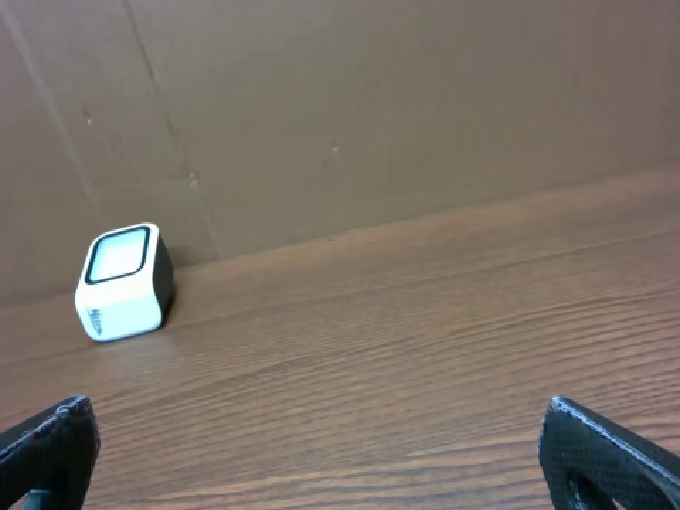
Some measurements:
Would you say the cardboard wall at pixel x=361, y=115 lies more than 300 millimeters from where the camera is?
Yep
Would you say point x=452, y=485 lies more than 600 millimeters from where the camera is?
Nope
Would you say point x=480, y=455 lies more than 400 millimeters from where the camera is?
Nope
